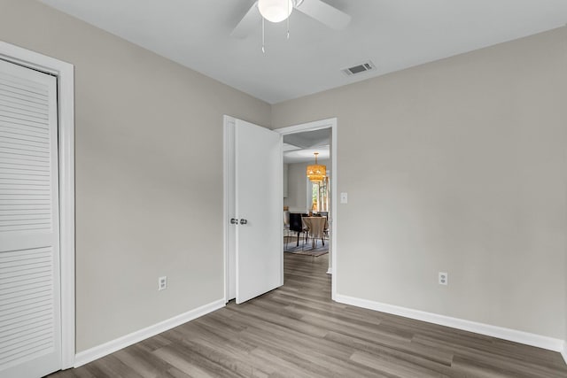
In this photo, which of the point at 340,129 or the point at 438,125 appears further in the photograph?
the point at 340,129

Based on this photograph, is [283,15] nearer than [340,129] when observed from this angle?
Yes

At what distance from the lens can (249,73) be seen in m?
3.04

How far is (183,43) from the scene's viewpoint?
246 centimetres

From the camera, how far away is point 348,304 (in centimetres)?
320

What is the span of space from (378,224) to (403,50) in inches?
66.9

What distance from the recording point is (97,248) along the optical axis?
2152mm

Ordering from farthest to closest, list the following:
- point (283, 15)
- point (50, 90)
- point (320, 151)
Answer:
1. point (320, 151)
2. point (50, 90)
3. point (283, 15)

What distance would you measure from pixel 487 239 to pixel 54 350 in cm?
346

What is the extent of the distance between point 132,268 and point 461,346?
2.75 metres

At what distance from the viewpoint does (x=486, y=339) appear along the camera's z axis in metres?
2.38

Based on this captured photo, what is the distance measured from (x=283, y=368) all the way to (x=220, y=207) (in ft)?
5.65

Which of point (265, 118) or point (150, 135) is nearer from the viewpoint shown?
point (150, 135)

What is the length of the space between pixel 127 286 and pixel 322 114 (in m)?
2.71

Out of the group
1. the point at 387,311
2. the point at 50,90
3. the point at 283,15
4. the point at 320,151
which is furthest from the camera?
the point at 320,151

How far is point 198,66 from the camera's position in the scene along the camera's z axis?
9.42 feet

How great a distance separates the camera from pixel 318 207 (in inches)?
392

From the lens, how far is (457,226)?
2604mm

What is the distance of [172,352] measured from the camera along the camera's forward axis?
7.24 ft

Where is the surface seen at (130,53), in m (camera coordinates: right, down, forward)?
(-1.30, -1.15, 2.41)

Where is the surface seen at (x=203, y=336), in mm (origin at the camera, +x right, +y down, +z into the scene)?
(-695, 1283, 2463)

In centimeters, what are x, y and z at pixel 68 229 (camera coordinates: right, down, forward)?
(-151, 29, 200)

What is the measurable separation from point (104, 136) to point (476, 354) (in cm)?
331
